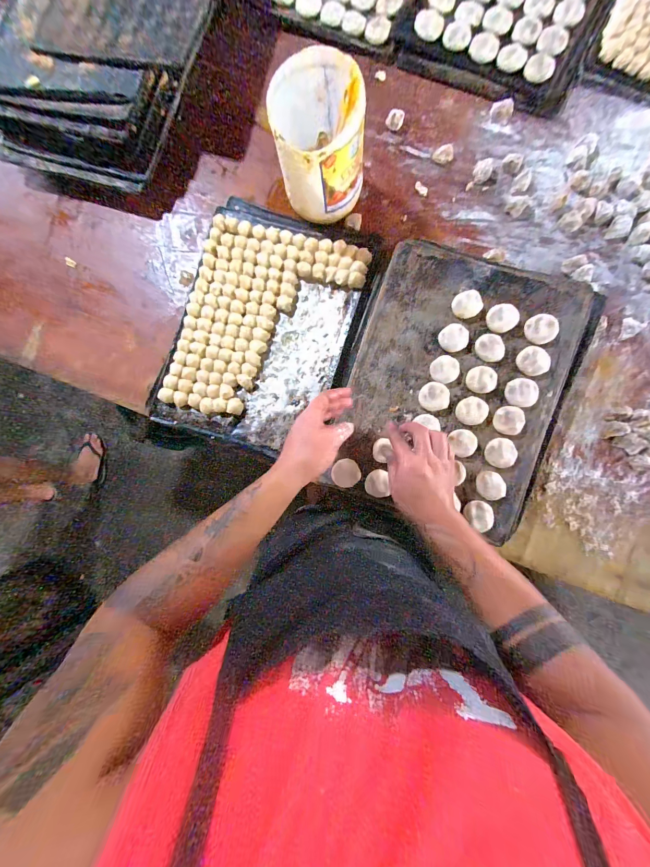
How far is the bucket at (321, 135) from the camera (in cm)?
50.3
